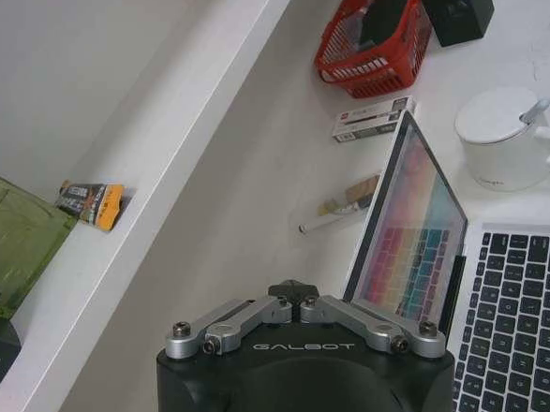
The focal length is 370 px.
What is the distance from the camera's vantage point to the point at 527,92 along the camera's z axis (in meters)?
0.398

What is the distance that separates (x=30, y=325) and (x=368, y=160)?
20.89 inches

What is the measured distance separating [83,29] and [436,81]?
542mm

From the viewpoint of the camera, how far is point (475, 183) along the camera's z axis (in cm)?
48.3

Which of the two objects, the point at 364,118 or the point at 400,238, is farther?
the point at 364,118

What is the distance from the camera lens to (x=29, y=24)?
385 millimetres

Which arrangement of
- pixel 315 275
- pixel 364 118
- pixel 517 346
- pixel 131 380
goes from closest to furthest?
pixel 517 346
pixel 131 380
pixel 315 275
pixel 364 118

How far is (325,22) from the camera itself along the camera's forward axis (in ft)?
2.466

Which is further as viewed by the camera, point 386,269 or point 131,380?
point 131,380

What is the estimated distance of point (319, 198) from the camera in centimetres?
64.9

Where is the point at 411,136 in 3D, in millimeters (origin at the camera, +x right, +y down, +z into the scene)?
(123, -63, 332)

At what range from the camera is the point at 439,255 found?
0.382m

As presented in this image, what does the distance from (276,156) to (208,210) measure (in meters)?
0.171

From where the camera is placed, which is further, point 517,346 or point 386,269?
point 517,346

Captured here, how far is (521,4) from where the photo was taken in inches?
23.90

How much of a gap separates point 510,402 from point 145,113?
1.412 ft

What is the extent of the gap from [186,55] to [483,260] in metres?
0.391

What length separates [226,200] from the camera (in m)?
0.572

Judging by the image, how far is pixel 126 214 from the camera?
24.2cm

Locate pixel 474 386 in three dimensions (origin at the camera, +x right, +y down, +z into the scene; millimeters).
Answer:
(194, 175, 355)

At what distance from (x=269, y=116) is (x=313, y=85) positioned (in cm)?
14.4

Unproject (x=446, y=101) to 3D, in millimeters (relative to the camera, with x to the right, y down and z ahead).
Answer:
(277, -169, 594)

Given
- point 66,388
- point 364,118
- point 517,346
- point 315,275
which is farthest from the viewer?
point 364,118
